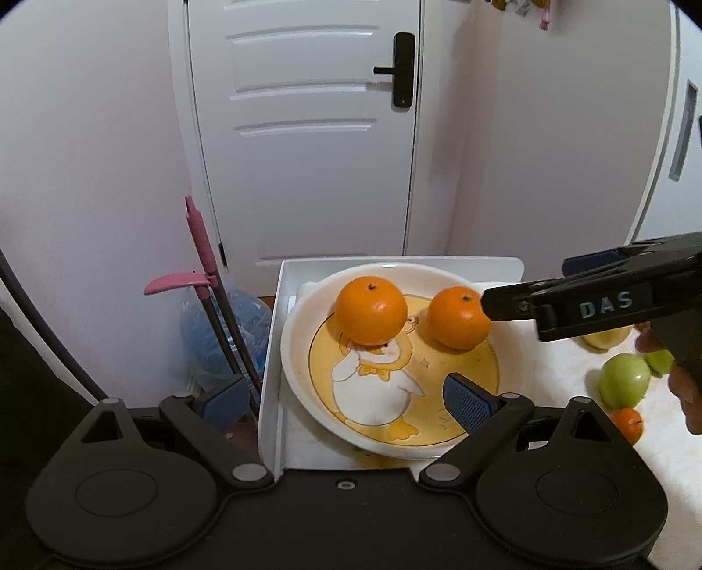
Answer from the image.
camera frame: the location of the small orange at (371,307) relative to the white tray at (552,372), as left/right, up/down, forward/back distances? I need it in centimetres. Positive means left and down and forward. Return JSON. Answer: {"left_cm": 17.7, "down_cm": -6.3, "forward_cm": -0.7}
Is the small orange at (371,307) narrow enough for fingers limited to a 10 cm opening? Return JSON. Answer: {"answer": true}
